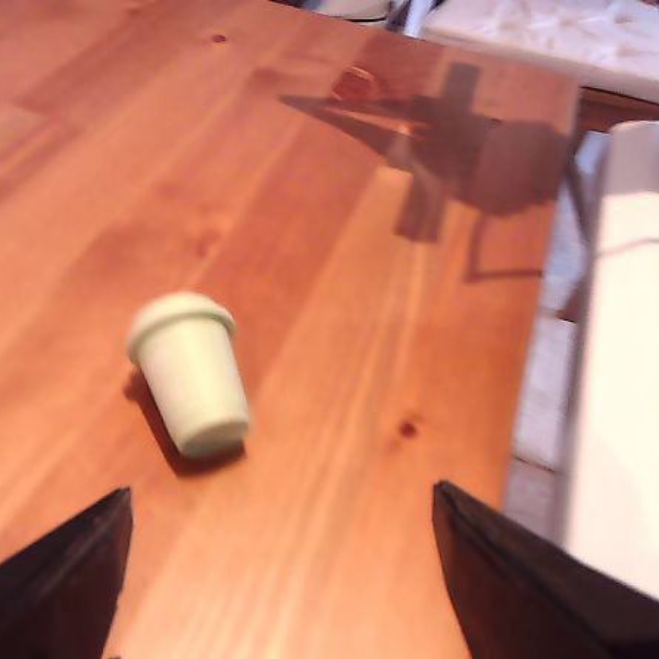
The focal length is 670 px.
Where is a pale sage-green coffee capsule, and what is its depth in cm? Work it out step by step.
Pixel: (187, 372)
Edge pixels: (175, 293), (200, 458)
Span in the image = sqrt((200 - 175)^2 + (458 - 293)^2) = 167 px
Actual span ≈ 5.3 cm
Depth = focal length * actual span / span in the image = 670 * 5.3 / 167 = 21.3 cm
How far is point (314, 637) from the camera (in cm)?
17.9
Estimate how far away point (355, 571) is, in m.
0.193
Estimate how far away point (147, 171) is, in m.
0.320
